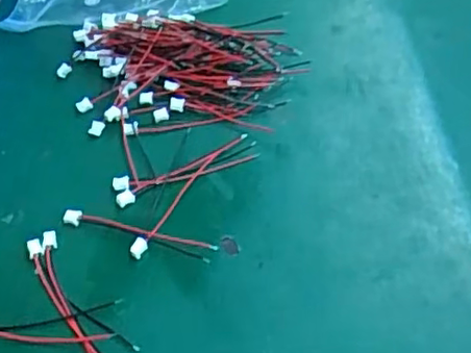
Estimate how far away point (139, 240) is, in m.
0.279
